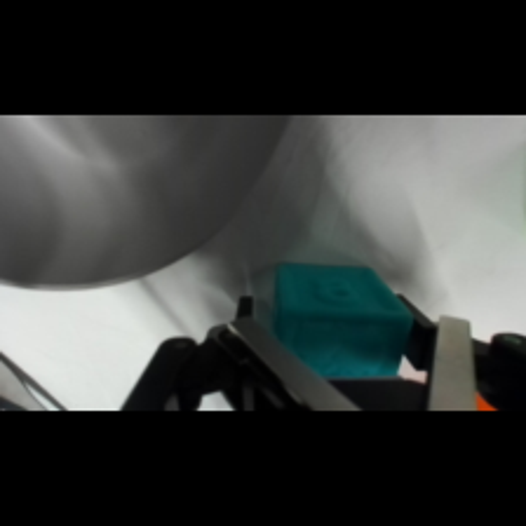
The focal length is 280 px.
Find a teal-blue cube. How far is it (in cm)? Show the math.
Position in the image: (341, 322)
Edges: (276, 318), (409, 326)
Apparent span = √((409 - 276)² + (326 - 318)²) = 133 px
Real span ≈ 5.5 cm
Distance from the camera = focal length · real span / apparent span = 280 · 5.5 / 133 = 11.6 cm
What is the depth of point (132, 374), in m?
0.196
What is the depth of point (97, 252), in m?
0.117
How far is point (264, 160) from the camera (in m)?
0.088
